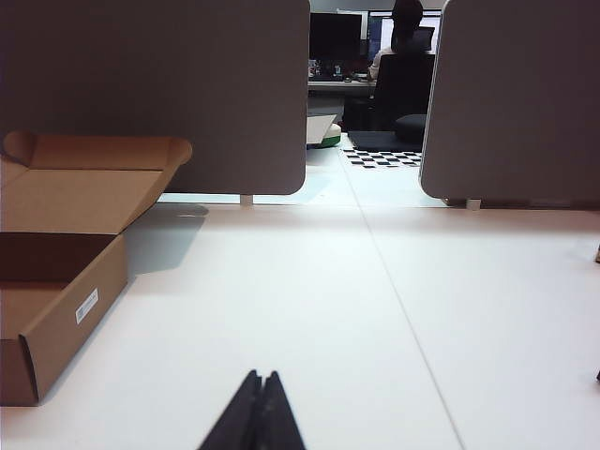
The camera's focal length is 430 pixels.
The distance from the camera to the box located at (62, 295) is 34.9 cm.
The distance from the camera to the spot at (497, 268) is 55.3 cm.
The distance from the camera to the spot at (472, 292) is 49.8 cm.
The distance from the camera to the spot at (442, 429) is 31.5 cm.
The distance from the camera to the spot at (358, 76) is 364.9 cm.
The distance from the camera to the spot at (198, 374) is 36.0 cm.
